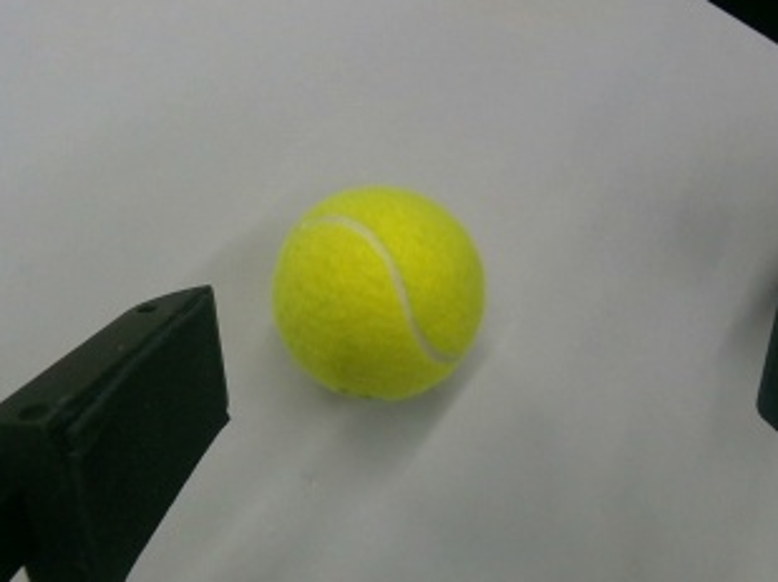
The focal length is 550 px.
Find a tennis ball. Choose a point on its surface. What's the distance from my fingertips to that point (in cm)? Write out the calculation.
Where the fingertips would meet: at (482, 307), depth ≈ 11.2 cm
Tennis ball: at (381, 293), depth ≈ 14.4 cm
Forward = object depth - fingertip depth = 14.4 - 11.2 = 3.2 cm
Right of the fingertips ≈ -2.3 cm
Down from the fingertips ≈ -0.3 cm
Distance = √(forward² + right² + down²) = √(3.2² + (-2.3)² + (-0.3)²) = 4.0 cm
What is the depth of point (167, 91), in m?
0.23
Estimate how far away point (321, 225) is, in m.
0.15
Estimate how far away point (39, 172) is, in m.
0.20
